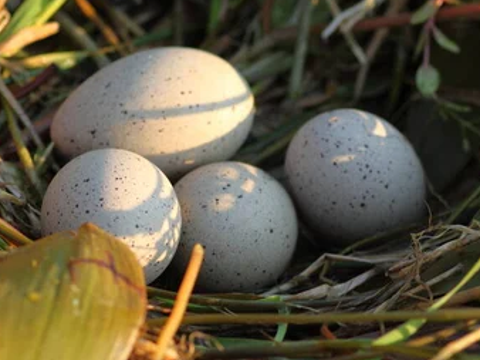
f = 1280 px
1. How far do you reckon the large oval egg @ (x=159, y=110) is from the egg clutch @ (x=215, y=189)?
about 27 mm
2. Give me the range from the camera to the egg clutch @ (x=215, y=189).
about 326 mm
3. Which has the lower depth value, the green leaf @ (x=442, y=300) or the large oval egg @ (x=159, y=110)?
the green leaf
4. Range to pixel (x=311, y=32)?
about 390 mm
